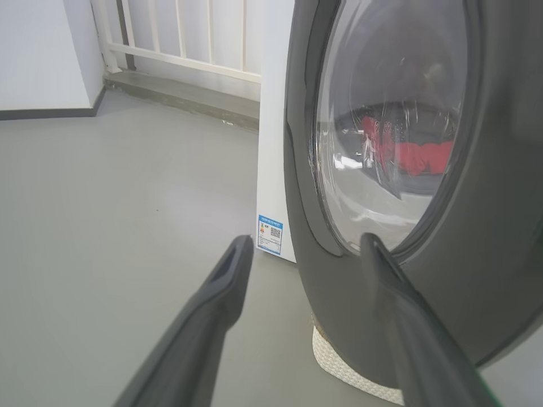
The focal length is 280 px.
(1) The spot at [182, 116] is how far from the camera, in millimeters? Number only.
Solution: 1695
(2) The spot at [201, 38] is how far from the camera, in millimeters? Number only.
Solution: 1518
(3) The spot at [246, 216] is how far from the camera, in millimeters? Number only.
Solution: 942
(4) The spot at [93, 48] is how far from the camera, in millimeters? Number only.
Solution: 1622
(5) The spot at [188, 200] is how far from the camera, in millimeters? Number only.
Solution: 1004
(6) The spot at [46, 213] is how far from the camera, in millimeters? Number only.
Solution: 911
